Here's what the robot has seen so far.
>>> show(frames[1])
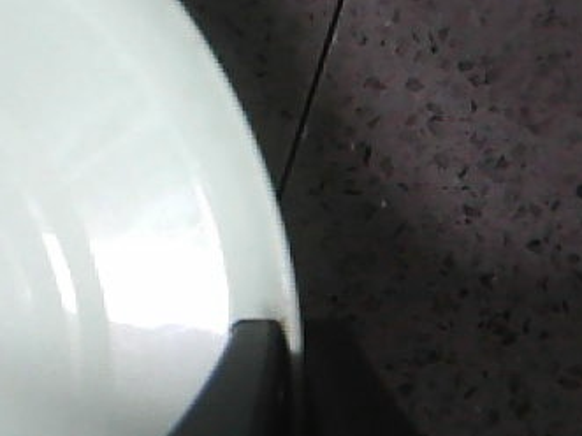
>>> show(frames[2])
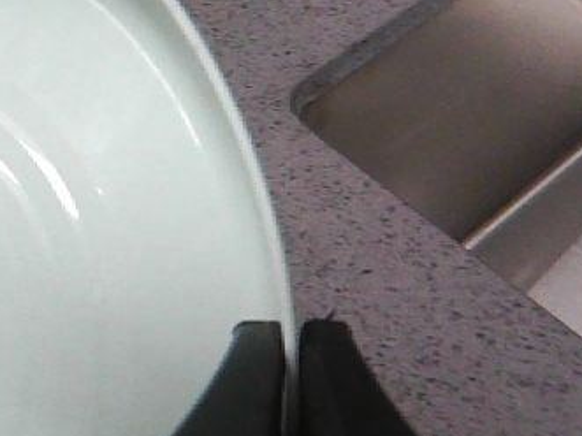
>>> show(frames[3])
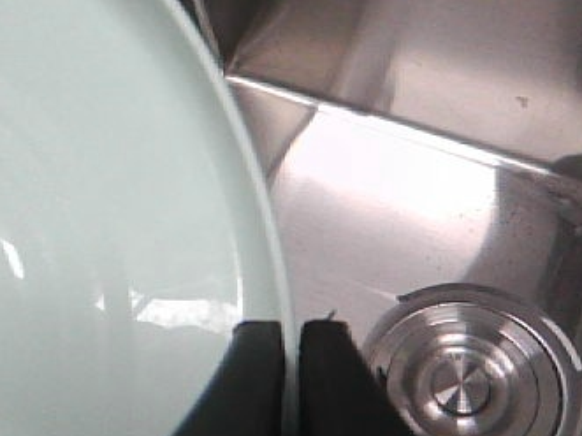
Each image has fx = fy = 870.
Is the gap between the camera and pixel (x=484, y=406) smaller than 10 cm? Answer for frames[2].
no
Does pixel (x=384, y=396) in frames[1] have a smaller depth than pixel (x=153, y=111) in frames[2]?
yes
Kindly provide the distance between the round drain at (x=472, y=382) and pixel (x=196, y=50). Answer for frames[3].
40.6 cm
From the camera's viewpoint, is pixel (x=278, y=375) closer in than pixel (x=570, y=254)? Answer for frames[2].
yes
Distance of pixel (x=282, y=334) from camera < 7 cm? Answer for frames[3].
no
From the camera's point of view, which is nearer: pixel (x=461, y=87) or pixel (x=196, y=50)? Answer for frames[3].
pixel (x=196, y=50)
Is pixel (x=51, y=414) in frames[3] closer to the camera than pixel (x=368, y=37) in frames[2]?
yes
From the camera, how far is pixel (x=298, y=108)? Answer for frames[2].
37.3 cm
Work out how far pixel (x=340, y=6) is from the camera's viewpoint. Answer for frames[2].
39.9 cm
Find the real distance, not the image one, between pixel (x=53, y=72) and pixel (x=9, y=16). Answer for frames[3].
1.5 cm
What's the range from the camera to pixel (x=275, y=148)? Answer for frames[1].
15.2 cm
